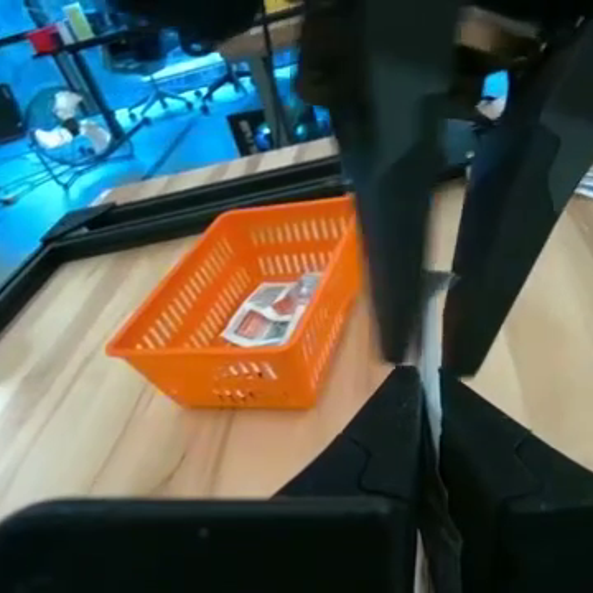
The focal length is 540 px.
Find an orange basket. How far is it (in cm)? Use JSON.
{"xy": [267, 244], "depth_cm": 40.3}
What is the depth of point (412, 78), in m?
0.105
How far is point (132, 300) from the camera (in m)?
0.450
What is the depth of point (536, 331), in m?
0.306
